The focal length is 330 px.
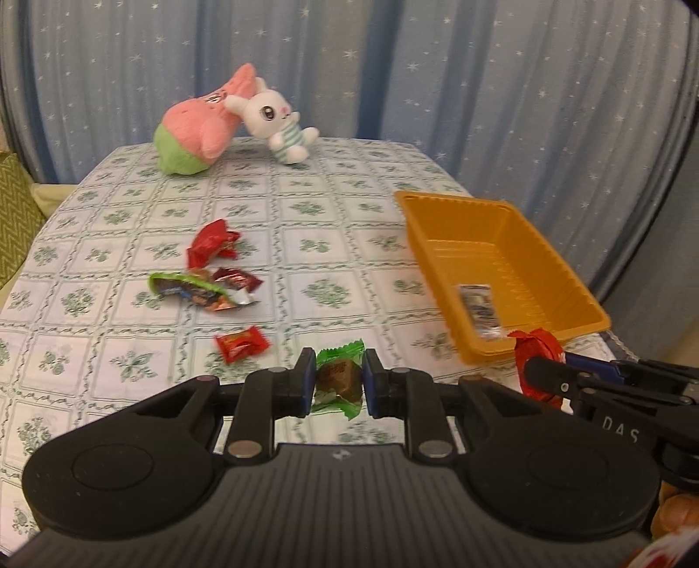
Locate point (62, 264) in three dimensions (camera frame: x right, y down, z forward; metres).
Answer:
(-0.381, -0.017, 0.326)

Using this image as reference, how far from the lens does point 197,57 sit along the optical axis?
72.2 centimetres

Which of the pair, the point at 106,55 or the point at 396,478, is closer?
the point at 396,478

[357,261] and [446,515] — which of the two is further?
[357,261]

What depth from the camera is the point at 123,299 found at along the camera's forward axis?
0.310m

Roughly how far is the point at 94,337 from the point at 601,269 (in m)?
1.514

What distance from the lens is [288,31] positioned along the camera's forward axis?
670 mm

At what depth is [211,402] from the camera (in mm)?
83

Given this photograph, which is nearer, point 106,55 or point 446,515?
point 446,515

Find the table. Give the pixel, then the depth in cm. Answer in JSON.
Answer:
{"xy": [306, 209], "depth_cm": 48.3}

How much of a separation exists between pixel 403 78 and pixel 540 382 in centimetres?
83.9

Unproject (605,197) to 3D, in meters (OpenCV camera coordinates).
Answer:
(0.982, -0.295, 0.889)

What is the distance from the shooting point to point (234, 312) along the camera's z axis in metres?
0.324

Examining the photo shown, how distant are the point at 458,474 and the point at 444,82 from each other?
92.1 cm

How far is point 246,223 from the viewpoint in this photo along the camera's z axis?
1.431 feet

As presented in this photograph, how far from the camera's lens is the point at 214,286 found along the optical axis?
0.307 metres

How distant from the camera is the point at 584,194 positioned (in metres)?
0.935

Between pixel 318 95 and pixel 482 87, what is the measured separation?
0.462 m

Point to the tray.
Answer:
(430, 244)

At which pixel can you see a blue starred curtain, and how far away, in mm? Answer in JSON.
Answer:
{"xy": [393, 65], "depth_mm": 731}

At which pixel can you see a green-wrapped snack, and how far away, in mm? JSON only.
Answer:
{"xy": [338, 376], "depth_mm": 128}

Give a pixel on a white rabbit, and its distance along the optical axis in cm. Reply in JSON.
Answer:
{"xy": [279, 120], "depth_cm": 54.6}
